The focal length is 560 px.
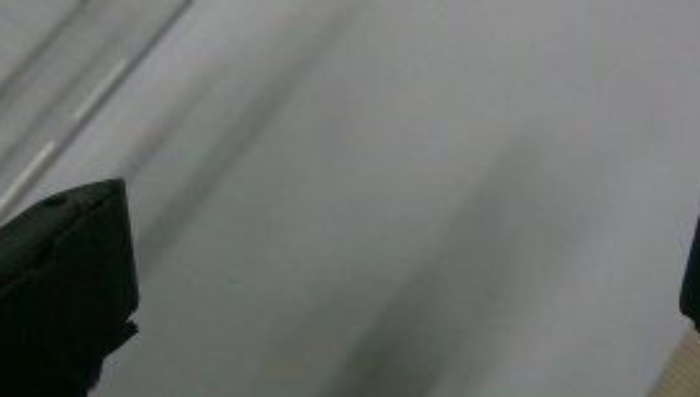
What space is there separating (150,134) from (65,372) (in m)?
0.093

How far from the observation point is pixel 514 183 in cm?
15.8

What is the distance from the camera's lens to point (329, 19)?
6.34 inches

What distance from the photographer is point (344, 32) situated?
0.528 feet

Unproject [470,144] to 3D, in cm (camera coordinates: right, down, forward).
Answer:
(3.5, -1.6, 15.9)

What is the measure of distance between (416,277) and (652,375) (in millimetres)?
71

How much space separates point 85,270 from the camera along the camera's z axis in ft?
0.254

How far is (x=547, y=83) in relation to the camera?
0.535ft

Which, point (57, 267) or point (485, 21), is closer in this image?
point (57, 267)

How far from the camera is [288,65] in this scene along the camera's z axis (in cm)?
15.8

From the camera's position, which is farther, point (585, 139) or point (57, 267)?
point (585, 139)

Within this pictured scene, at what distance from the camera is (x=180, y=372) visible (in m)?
0.145

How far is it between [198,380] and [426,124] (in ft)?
0.305

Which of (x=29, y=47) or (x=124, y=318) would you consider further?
(x=29, y=47)

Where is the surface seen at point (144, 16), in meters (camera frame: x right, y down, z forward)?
(-0.059, -0.052, 0.158)

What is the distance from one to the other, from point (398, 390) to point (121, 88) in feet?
0.368

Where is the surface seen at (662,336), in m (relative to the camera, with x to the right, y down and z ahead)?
(0.088, 0.039, 0.155)

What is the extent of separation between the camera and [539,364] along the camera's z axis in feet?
0.499

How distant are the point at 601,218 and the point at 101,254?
13.3 centimetres

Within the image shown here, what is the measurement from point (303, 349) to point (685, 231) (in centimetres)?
11.4

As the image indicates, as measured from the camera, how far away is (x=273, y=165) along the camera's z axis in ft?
0.506
